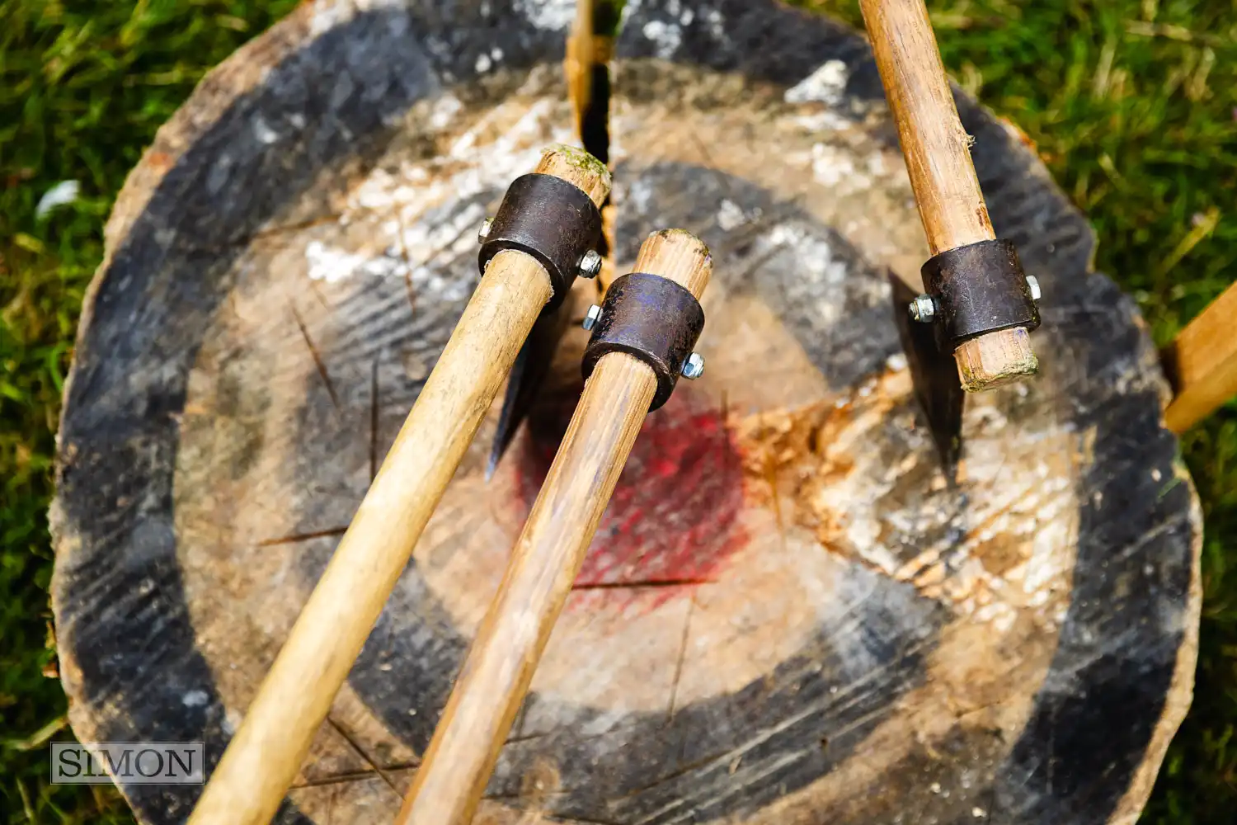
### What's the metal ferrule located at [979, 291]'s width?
4.3 centimetres.

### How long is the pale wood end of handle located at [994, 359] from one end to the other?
3.0 centimetres.

